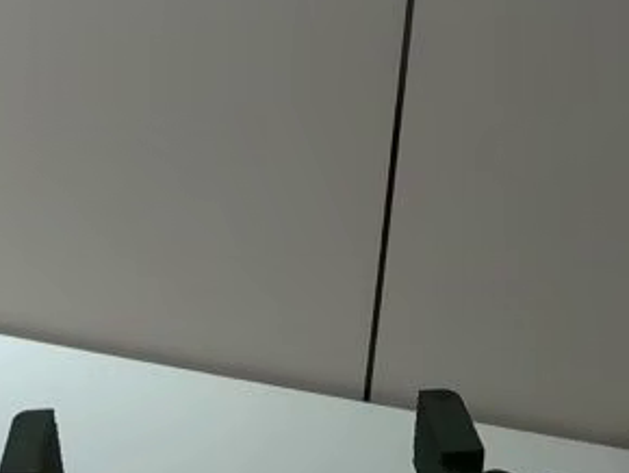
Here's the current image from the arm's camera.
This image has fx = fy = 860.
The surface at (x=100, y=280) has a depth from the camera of 0.609 m.
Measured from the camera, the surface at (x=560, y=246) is 0.531 m away.
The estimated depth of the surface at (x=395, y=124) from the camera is 0.522 m.
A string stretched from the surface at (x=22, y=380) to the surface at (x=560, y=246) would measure 0.363 m.
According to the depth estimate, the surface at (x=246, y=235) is 0.570 m from the camera.
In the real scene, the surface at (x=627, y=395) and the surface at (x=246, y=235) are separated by 0.260 m, point to point.
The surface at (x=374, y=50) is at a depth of 0.504 m.
